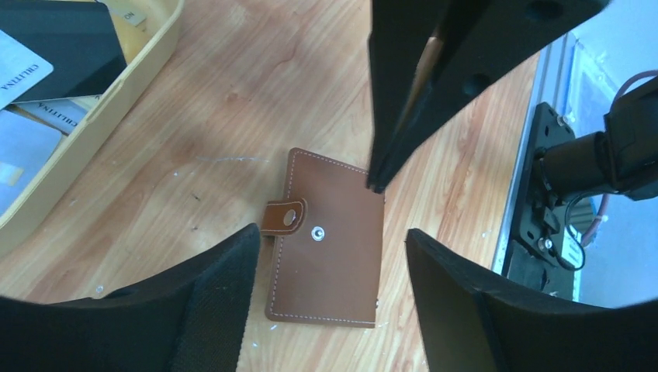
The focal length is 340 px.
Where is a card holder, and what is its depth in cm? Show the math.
Position in the image: (325, 221)
Endpoints: (315, 323), (327, 158)
Apparent size = sqrt((327 - 315)**2 + (323 - 158)**2) = 165 px
True size ~ 10.2 cm
Distance from the camera = focal length * true size / apparent size = 340 * 10.2 / 165 = 21.0 cm
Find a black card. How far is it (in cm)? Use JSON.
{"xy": [64, 29], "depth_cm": 16.8}
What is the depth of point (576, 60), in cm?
51.0
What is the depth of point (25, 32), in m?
0.160
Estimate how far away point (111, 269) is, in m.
0.167
